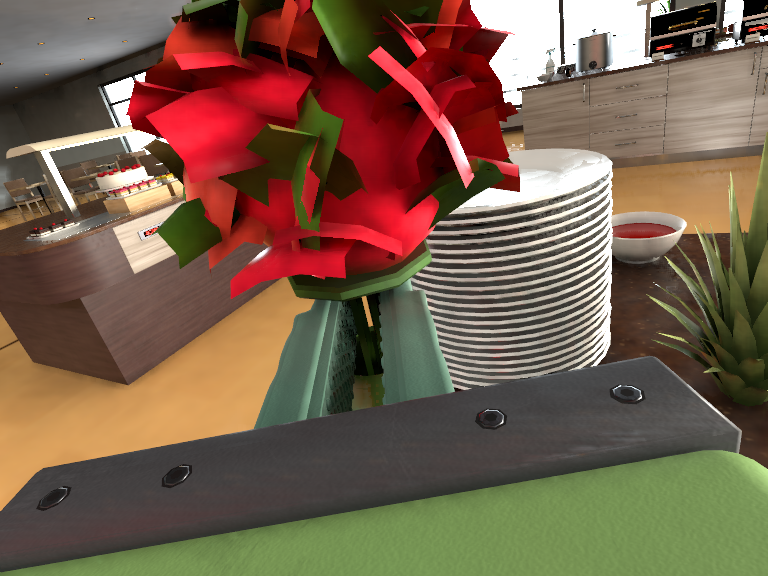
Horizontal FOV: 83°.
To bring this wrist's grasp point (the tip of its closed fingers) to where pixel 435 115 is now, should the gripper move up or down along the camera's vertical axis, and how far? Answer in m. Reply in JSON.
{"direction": "up", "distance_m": 0.042}

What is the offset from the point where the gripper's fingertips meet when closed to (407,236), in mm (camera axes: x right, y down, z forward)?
(14, -17, -53)

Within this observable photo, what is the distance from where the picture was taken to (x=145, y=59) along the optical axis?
34.629ft

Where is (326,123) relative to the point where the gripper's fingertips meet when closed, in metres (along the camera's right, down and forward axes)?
(-0.005, -0.037, -0.094)

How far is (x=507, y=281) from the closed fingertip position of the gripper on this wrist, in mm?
236

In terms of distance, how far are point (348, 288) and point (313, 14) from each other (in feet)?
0.245

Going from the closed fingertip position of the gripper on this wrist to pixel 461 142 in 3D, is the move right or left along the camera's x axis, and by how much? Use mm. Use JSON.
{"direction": "right", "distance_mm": 31}

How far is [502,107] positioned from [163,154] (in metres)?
0.098

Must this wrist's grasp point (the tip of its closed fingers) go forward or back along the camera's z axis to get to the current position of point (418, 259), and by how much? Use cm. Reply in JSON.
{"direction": "back", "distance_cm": 3.7}

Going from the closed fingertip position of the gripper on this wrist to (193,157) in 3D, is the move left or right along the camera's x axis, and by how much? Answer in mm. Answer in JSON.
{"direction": "left", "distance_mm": 34}

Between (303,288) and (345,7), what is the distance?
81mm

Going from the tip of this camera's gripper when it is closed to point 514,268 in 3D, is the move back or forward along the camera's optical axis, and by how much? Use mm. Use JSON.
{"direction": "forward", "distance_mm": 185}

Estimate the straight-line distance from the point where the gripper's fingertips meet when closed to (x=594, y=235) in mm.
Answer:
290

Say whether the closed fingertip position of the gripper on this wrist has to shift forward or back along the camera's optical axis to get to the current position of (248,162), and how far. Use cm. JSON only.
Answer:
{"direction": "back", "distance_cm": 8.4}

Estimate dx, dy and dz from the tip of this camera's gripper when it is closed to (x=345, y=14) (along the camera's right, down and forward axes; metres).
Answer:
(-0.002, -0.064, -0.086)

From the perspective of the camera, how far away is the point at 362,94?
0.113m

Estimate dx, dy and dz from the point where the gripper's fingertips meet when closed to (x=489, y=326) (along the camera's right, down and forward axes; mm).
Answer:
(107, 35, 226)

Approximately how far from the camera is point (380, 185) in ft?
0.382

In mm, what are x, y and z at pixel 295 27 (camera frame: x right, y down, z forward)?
(-21, -61, 102)

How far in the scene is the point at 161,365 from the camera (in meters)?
2.475
